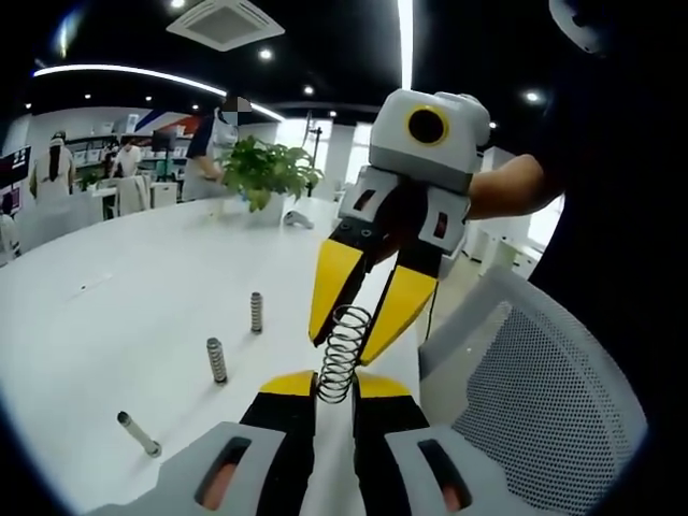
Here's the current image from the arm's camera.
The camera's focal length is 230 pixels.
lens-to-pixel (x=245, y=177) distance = 27.1 in.
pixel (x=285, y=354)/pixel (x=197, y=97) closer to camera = Pixel (x=285, y=354).
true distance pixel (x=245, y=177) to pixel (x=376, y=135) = 26.8 in.
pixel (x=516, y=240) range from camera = 135.0 in.
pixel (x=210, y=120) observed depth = 40.3 in.
